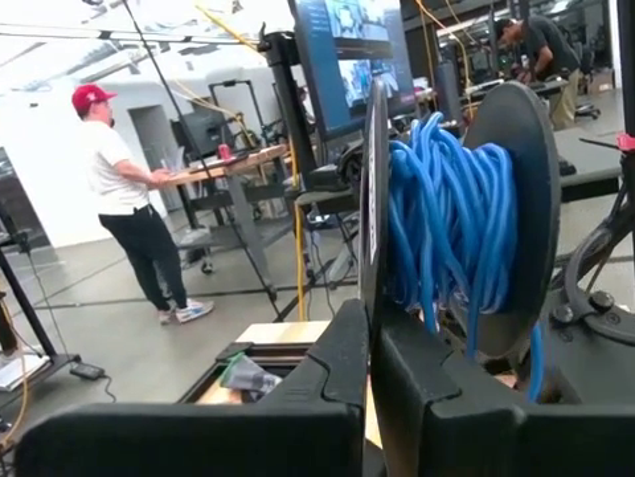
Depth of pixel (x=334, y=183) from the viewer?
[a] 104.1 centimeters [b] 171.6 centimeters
a
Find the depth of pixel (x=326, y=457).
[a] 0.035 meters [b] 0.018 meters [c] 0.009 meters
a
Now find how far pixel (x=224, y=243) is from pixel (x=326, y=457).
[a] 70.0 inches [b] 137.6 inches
b
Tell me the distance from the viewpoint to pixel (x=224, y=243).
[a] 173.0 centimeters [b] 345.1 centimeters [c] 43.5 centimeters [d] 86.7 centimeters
b
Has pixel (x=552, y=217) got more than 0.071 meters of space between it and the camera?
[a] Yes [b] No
a
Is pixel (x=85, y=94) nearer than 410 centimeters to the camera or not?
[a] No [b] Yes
b
